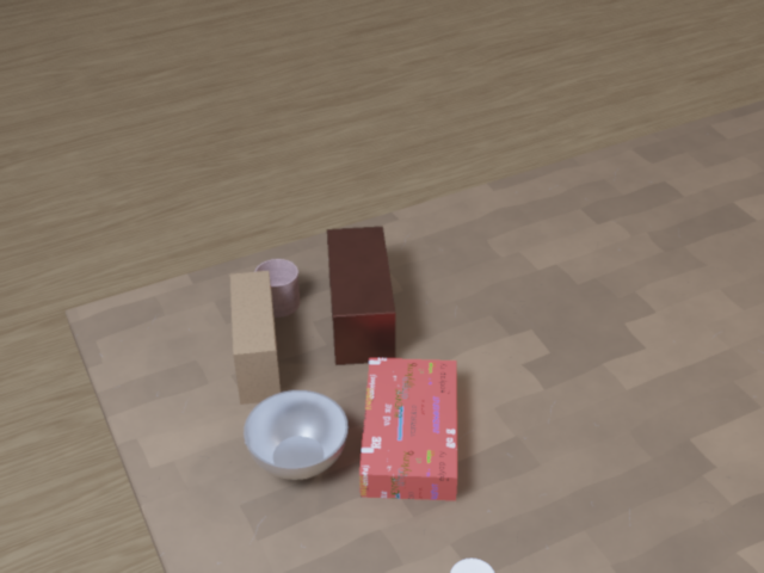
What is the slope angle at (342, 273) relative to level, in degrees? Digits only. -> 0
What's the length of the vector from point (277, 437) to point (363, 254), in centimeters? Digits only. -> 22.2
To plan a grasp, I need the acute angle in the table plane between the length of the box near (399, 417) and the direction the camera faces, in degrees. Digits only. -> 3
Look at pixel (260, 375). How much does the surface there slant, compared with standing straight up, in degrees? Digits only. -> 0
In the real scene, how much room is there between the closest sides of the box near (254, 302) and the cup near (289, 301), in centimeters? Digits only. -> 0.5
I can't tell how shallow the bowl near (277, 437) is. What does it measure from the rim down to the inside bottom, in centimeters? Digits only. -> 3.8
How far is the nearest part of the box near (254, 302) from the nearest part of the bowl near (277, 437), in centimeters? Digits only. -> 3.0
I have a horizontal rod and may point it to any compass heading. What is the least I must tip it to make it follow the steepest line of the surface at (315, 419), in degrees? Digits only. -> 54
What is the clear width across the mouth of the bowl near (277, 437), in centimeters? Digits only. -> 8.9
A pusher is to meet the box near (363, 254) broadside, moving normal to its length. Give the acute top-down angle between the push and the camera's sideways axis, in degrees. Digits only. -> 5
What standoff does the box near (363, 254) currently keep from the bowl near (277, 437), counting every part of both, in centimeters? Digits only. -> 7.8
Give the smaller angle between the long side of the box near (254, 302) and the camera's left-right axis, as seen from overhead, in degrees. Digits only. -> 82
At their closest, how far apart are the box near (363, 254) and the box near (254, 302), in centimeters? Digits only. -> 5.8
